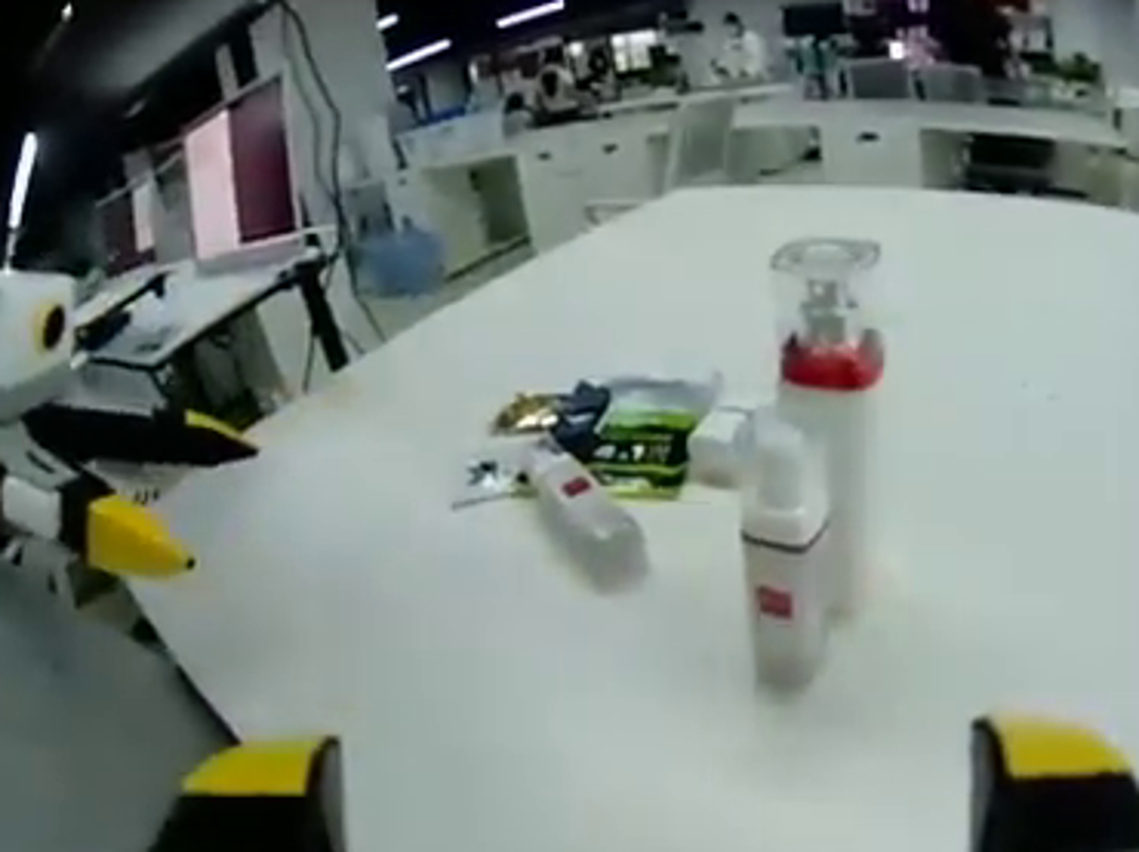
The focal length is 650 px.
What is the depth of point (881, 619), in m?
0.28
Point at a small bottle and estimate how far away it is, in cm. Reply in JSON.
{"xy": [789, 561], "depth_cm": 22.1}
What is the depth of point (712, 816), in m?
0.21
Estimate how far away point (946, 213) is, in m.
0.86
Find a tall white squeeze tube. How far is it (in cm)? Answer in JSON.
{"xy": [829, 336], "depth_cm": 22.8}
